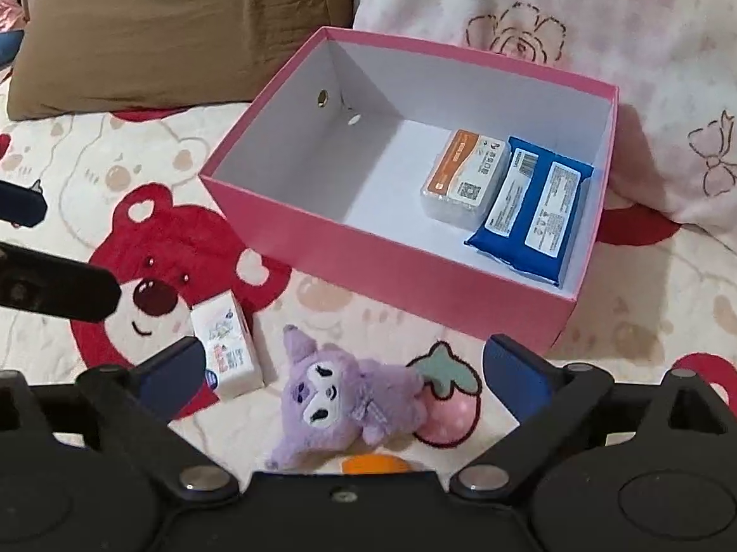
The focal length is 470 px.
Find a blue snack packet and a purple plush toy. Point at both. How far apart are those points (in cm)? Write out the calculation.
Blue snack packet: at (528, 227), depth ≈ 37.4 cm
Purple plush toy: at (338, 399), depth ≈ 31.3 cm
Offset across the image ≈ 19.9 cm
Depth offset = 37.4 − 31.3 = 6.1 cm
Straight-line distance = √(offset across the image² + depth offset²) = √(19.9² + 6.1²) = 20.8 cm
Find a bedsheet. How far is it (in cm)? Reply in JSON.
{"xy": [666, 299], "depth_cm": 32.7}
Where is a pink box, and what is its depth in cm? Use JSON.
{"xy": [320, 173], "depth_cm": 47.8}
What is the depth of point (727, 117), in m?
0.28
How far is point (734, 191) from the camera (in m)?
0.30
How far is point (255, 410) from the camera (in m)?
0.35
